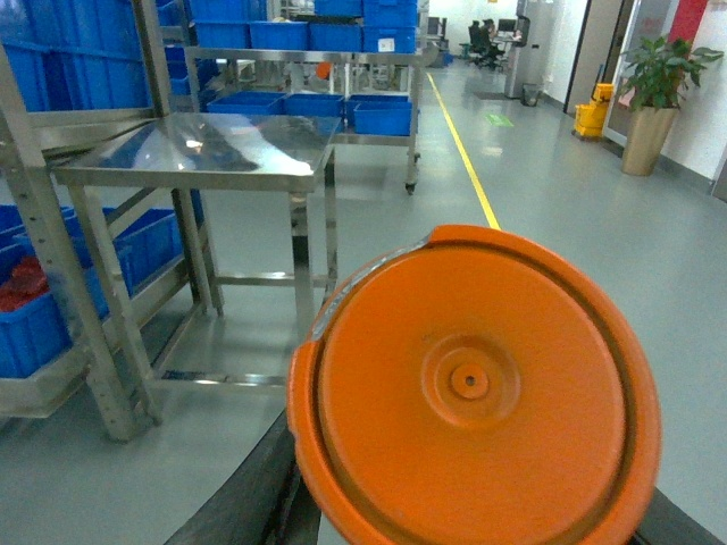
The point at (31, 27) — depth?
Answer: 1073 mm.
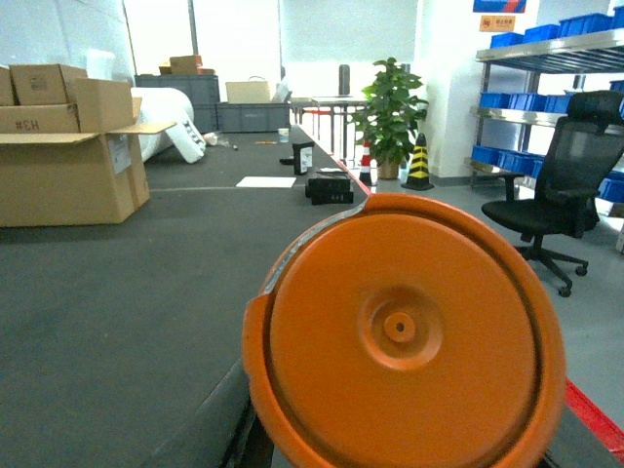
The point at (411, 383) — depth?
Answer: 66 mm.
